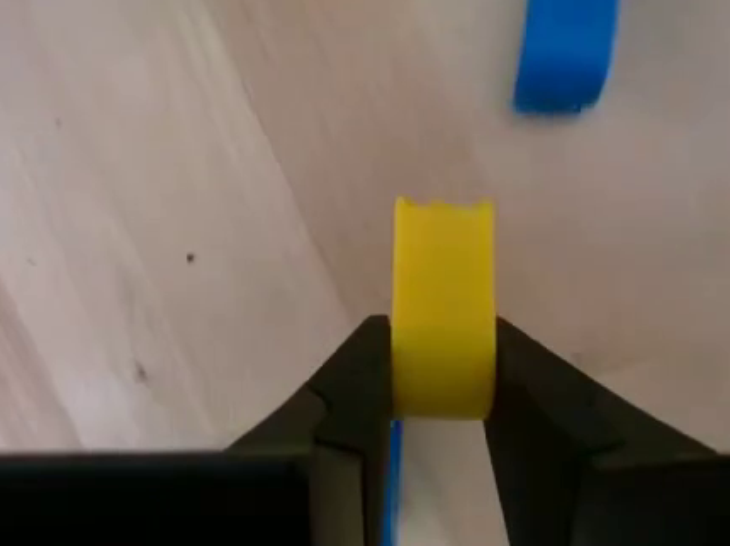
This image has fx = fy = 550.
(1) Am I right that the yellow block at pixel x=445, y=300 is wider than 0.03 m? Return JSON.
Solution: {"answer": false}
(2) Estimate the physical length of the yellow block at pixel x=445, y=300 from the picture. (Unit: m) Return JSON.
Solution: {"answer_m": 0.035}
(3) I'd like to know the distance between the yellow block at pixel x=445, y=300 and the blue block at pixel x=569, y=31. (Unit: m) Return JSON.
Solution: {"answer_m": 0.058}
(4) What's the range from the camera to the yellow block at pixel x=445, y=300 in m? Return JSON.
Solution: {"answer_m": 0.090}
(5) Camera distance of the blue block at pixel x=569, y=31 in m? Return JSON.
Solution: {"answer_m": 0.104}
